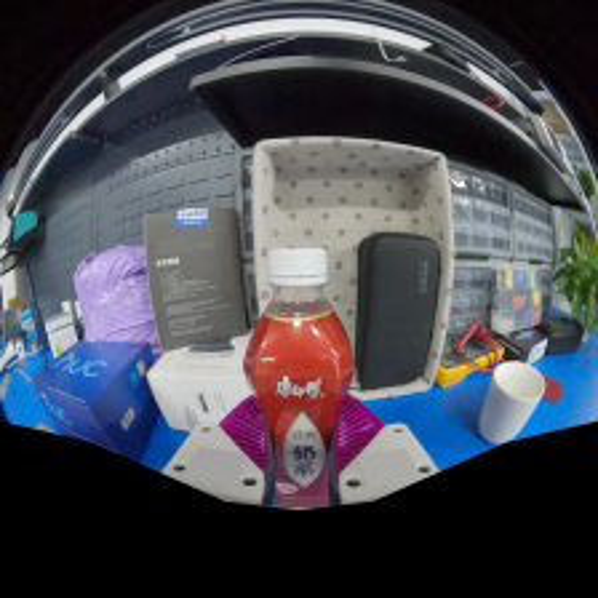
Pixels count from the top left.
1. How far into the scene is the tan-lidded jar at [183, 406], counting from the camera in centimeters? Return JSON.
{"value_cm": null}
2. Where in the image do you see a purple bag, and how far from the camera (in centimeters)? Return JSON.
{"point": [116, 289], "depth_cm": 28.7}
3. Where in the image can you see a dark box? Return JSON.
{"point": [196, 278]}
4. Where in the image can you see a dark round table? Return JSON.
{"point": null}
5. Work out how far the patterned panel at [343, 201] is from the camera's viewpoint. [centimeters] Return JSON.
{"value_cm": 31.6}
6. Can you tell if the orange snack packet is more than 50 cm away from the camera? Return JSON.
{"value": null}
